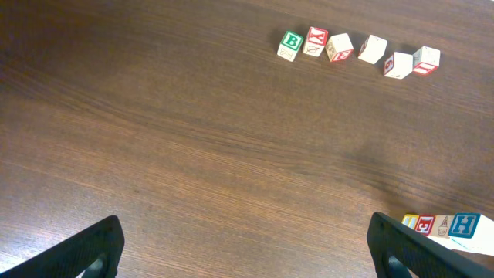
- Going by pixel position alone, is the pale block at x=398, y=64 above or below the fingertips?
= above
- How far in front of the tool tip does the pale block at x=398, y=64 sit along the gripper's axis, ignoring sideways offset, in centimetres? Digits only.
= 34.2
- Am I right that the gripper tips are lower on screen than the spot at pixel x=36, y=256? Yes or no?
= no
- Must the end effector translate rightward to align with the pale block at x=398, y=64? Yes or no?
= yes
